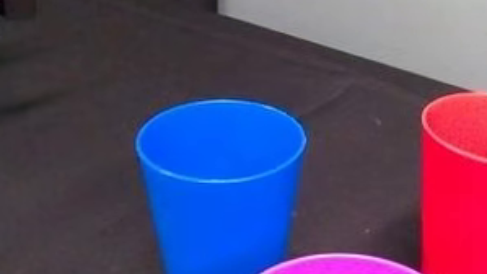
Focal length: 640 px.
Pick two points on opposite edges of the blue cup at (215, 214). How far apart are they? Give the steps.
True size: about 5.5 cm
Opposite edges: (155, 229), (296, 196)
Size in pixels = sqrt((296 - 155)^2 + (229 - 196)^2) = 145 px
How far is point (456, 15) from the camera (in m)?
0.778
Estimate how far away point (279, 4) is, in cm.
94.7
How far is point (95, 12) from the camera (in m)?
0.623
